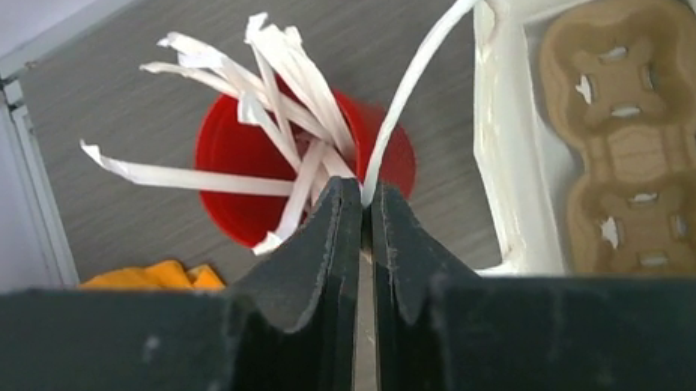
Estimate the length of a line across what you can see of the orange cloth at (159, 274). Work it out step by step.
True size ~ 9.2 cm
Opposite edges: (103, 274), (217, 275)
Apparent size = sqrt((217 - 103)**2 + (275 - 274)**2) = 114 px
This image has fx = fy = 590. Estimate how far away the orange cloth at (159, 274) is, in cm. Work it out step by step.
Distance = focal length * true size / apparent size = 590 * 9.2 / 114 = 47.6 cm
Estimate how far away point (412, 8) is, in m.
0.492
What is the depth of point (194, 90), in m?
0.538
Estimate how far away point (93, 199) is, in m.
0.553
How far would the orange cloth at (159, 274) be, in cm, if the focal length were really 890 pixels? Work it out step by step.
Distance = focal length * true size / apparent size = 890 * 9.2 / 114 = 71.8 cm
